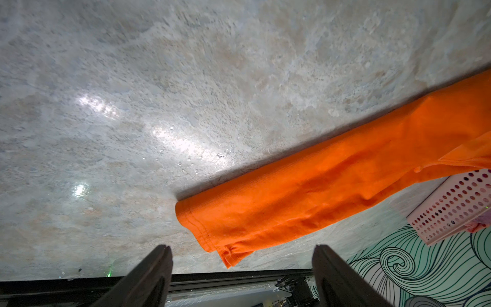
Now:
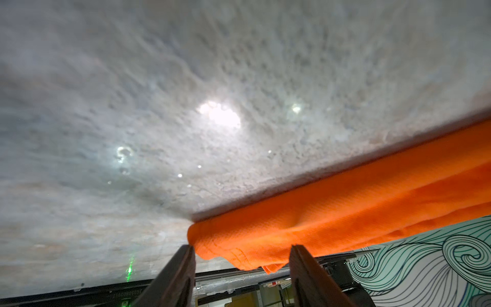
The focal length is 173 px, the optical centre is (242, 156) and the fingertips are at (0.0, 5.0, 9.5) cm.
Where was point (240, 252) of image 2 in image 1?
[204, 230]
